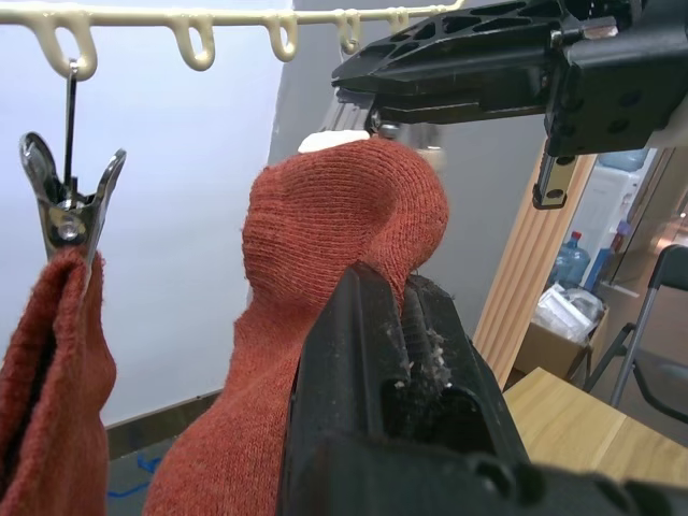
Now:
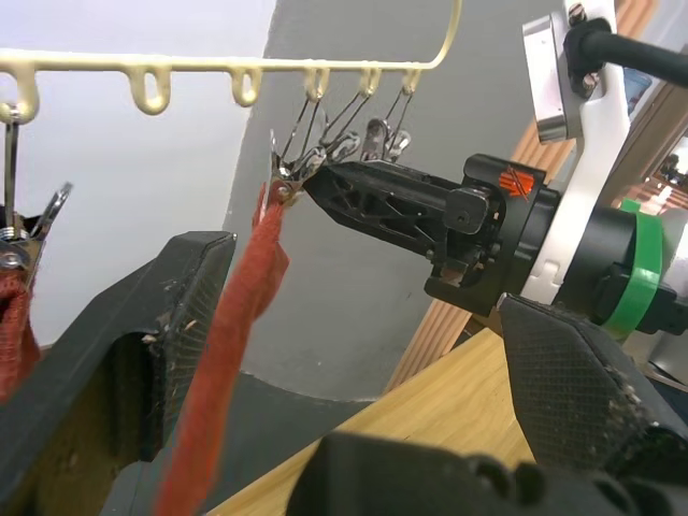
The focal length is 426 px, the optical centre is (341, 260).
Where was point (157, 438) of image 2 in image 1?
on the gripper
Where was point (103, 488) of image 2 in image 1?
on the gripper
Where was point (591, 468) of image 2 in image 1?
on the gripper
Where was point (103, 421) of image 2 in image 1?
on the gripper
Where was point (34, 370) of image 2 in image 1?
on the gripper
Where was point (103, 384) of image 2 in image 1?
on the gripper
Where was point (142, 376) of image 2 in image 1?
on the gripper
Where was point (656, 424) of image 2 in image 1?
on the gripper
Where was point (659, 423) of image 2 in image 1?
on the gripper
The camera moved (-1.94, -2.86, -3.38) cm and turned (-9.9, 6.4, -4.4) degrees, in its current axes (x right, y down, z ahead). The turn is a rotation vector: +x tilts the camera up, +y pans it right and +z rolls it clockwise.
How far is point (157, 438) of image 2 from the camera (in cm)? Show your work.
In image 1: it moves with the camera, so can't triangulate
Estimated depth ≈ 7.0 cm
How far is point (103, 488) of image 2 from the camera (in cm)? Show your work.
In image 1: it moves with the camera, so can't triangulate
Estimated depth ≈ 6.5 cm
